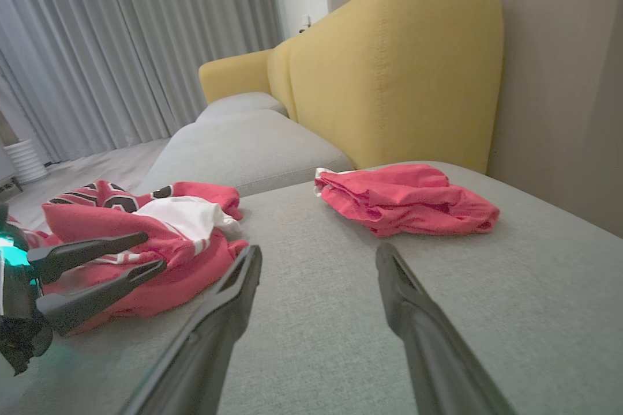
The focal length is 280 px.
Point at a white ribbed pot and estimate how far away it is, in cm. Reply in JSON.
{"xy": [23, 153], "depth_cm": 243.8}
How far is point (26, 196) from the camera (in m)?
2.155
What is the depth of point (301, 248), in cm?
29.7
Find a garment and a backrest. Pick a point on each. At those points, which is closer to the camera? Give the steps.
Garment: pixel (400, 197), depth ≈ 27.3 cm
Backrest: pixel (395, 62), depth ≈ 53.6 cm
Compare the depths: 27.3 < 53.6
Answer: garment
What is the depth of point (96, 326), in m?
0.242
